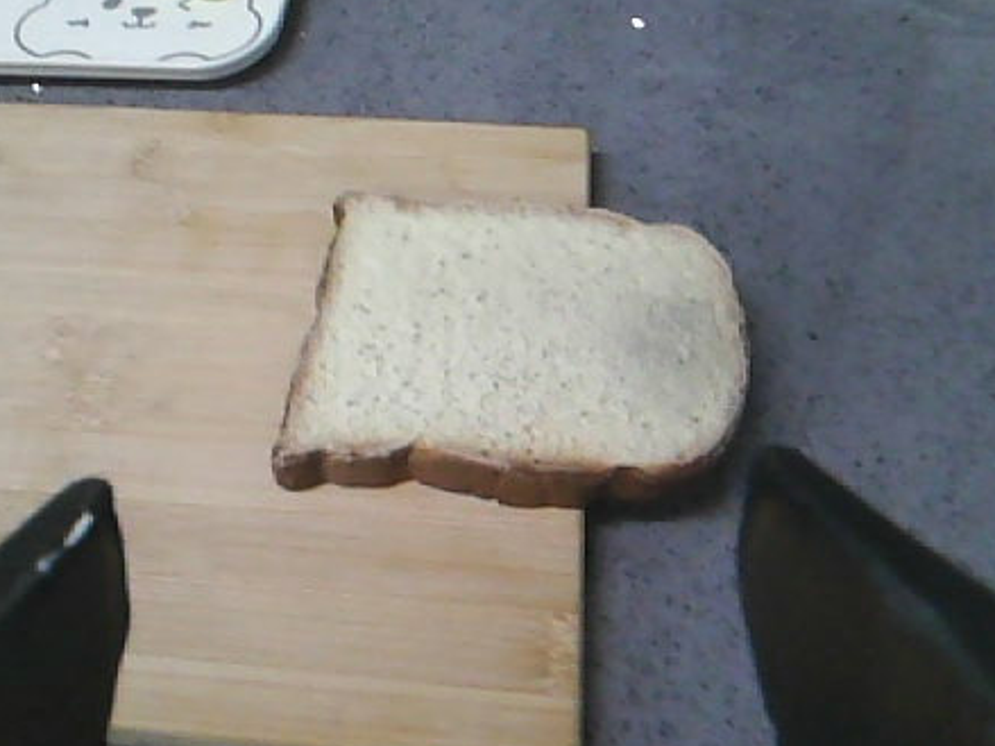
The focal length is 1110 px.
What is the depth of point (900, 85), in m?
0.471
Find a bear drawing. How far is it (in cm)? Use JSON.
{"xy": [100, 12], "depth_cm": 53.1}
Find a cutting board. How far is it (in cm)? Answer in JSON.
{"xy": [71, 291], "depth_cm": 39.3}
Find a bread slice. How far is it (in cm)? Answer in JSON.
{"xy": [508, 352], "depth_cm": 34.4}
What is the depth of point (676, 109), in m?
0.468
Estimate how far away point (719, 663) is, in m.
0.310
